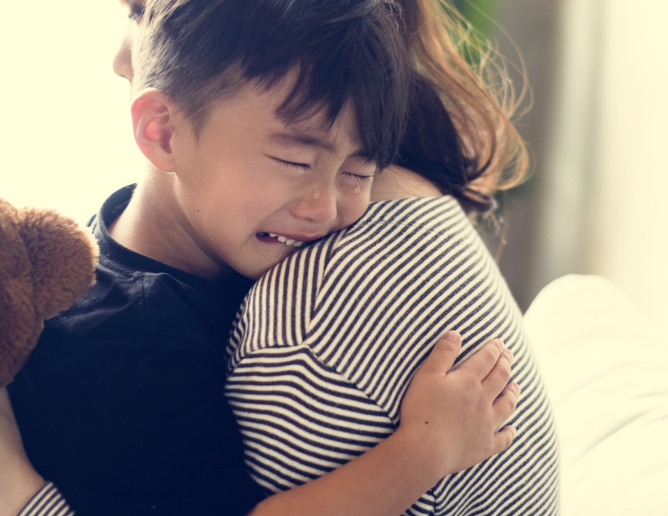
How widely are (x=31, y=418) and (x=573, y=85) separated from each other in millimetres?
1916

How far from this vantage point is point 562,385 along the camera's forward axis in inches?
44.1

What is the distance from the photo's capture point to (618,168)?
197 cm

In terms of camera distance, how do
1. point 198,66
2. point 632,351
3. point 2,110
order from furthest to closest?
point 2,110 → point 632,351 → point 198,66

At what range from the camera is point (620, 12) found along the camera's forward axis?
6.57ft

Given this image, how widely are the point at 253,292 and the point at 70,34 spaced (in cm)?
172

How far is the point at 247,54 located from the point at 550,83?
192 centimetres

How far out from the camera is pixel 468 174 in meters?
0.96

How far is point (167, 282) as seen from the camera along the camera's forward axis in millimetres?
742

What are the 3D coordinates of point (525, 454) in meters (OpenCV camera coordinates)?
(0.16, 0.17, 0.76)

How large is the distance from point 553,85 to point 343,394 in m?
2.00

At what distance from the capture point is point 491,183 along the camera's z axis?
3.42 feet

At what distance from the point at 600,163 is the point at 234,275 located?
1.45 m

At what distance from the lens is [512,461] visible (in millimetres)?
744

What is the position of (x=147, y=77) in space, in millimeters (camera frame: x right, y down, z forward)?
(-182, -176, 814)

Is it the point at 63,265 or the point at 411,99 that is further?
the point at 411,99

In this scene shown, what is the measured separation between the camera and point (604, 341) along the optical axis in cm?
117

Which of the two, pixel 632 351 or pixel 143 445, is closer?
pixel 143 445

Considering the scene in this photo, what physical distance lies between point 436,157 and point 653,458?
368 millimetres

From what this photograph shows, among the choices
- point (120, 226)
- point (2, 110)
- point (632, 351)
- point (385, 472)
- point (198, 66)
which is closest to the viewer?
point (385, 472)

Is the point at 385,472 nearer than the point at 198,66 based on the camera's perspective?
Yes

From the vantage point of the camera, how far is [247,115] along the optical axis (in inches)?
29.6

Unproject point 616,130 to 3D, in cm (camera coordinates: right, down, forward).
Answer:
(64, -29, 198)
